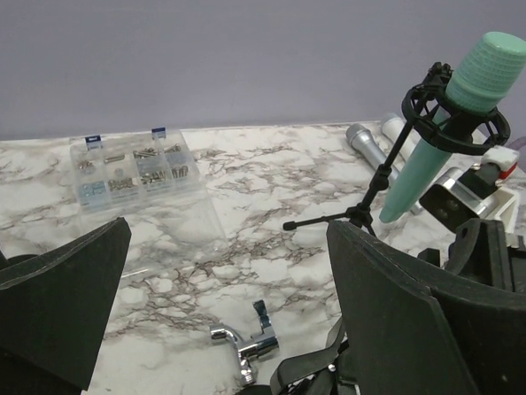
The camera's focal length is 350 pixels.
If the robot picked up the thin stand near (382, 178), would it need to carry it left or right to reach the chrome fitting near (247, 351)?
left
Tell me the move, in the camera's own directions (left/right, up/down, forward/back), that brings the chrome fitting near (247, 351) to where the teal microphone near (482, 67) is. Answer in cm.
18.6 cm right, 29.5 cm up, 14.9 cm back
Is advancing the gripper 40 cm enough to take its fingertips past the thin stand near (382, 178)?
yep
